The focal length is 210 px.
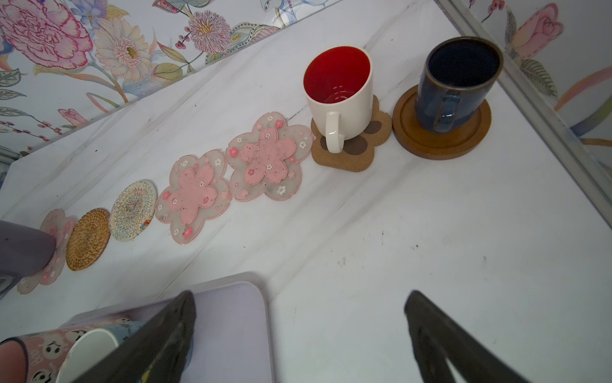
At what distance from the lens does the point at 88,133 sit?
54.2 cm

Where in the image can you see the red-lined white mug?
[341, 93]

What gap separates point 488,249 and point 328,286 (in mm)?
173

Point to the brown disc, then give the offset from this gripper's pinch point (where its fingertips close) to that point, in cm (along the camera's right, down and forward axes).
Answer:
(440,142), offset (17.7, -9.5, 17.0)

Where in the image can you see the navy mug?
[456, 83]

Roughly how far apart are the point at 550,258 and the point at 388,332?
17.0cm

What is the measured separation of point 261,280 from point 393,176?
0.216m

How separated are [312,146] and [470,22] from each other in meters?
0.360

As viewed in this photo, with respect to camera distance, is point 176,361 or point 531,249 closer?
point 176,361

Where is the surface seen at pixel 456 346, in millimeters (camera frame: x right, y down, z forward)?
(49, 48, 66)

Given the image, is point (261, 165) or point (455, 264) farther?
point (261, 165)

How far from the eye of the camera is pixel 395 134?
0.292 meters

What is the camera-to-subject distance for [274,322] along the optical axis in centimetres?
26.1

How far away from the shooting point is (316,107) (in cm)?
25.3

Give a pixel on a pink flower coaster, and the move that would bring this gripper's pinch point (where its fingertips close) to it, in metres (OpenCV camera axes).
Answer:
(61, 227), offset (-0.481, 0.039, 0.341)

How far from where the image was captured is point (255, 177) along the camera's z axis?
1.113 ft

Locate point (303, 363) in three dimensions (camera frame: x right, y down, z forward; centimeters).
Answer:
(0.6, 19.0, 23.8)

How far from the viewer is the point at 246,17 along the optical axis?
464 millimetres

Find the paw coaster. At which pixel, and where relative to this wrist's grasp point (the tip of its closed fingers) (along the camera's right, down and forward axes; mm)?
[330, 161], offset (48, -76, 211)

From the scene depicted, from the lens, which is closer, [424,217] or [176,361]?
[176,361]

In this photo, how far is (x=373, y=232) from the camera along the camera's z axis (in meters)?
0.262

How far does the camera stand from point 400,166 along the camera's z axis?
27.9 centimetres
